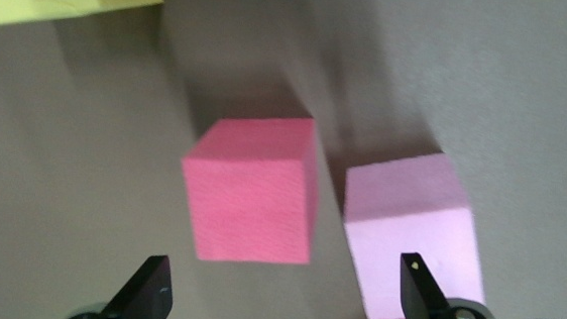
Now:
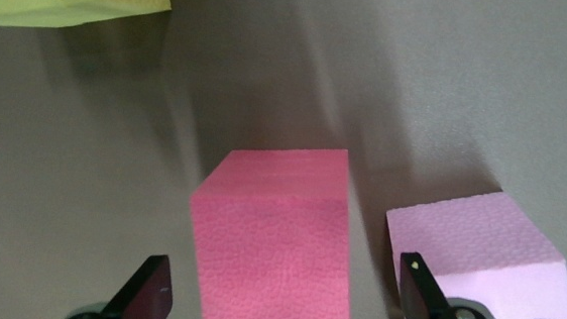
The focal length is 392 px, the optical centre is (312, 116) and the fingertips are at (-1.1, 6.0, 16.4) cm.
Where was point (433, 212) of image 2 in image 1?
[384, 170]
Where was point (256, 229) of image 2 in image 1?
[235, 184]
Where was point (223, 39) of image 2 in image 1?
[207, 27]
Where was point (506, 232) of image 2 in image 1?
[435, 186]
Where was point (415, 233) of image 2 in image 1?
[366, 187]
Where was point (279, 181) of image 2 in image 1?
[253, 146]
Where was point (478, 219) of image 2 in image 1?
[417, 176]
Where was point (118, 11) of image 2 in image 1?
[118, 9]
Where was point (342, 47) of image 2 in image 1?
[309, 34]
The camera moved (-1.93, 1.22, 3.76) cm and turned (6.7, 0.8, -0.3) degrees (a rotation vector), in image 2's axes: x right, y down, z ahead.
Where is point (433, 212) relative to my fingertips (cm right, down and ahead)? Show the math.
Same point in image 1: (384, 170)
Lens distortion: small
With the camera's turn undone = (384, 170) rotated by (-6.7, -0.8, 0.3) degrees = (380, 218)
Disparity in x = 380 − 433 = -53 px
Pixels from centre = 380 − 312 = 68 px
Depth = (focal length × move right − pixels from centre × move ahead) / disparity = (392 × (-1.93) − 68 × 3.76) / (-53) = (-756.56 − 255.68) / (-53) = -1012.24 / (-53) = 19.1 cm
Right of the camera = (x − centre x) × depth / focal length = (433 − 312) × 19.1 / 392 = 5.9 cm
Down from the camera = (y − centre y) × depth / focal length = (212 − 116) × 19.1 / 392 = 4.7 cm
From the fingertips = (right, down, depth) − fingertips = (5.9, 4.7, 19.1) − (-1.1, 6.0, 16.4) = (7.0, -1.3, 2.7) cm
Would closing now pinch that exact spot? no
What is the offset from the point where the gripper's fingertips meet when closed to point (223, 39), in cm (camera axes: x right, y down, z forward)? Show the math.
Same point in image 1: (207, 27)
Lens distortion: small
With the camera's turn undone = (207, 27) rotated by (-6.7, -0.8, 0.3) degrees = (204, 73)
Disparity in y = 73 − 39 = 34 px
Pixels from centre = 73 − 116 = -43 px
Depth = (focal length × move down − pixels from centre × move ahead) / disparity = (392 × 1.22 − (-43) × 3.76) / 34 = (478.24 − (-161.68)) / 34 = 639.92 / 34 = 18.8 cm
Right of the camera = (x − centre x) × depth / focal length = (223 − 312) × 18.8 / 392 = -4.3 cm
Down from the camera = (y − centre y) × depth / focal length = (39 − 116) × 18.8 / 392 = -3.7 cm
From the fingertips = (right, down, depth) − fingertips = (-4.3, -3.7, 18.8) − (-1.1, 6.0, 16.4) = (-3.2, -9.7, 2.4) cm
Would closing now pinch that exact spot? no
